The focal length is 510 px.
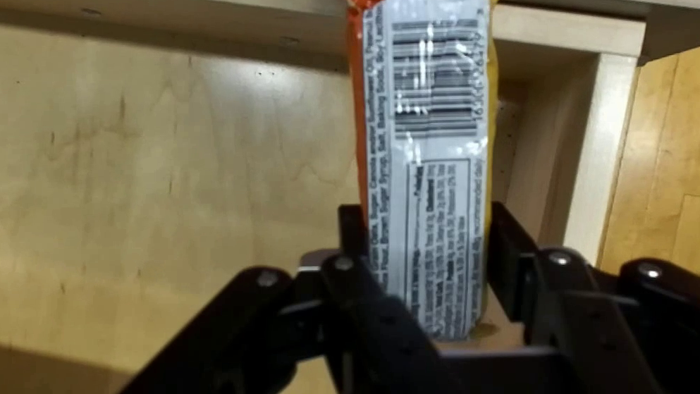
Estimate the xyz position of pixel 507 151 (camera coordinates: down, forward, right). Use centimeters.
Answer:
(-2.4, 27.1, 8.2)

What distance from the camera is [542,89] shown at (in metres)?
0.242

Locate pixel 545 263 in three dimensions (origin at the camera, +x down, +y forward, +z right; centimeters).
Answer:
(1.6, 12.5, 4.6)

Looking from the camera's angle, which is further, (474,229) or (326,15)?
(326,15)

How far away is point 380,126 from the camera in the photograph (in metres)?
0.143

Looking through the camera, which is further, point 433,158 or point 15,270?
point 15,270

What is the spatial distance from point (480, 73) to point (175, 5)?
0.132 meters

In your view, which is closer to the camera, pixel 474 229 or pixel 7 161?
pixel 474 229

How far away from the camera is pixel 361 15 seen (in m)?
0.139

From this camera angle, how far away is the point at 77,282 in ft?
0.968

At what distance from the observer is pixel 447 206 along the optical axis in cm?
14.6

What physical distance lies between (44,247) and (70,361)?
69mm

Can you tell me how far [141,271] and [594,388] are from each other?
0.264 m

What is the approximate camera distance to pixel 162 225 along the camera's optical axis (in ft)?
0.944

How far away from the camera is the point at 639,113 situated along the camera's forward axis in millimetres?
933

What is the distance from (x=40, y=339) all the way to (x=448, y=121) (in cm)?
28.3

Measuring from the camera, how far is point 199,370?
8.9 cm

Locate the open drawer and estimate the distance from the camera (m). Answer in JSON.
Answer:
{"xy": [118, 158], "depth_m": 0.286}

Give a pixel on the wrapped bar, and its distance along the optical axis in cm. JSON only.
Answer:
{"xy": [436, 110], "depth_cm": 14.1}
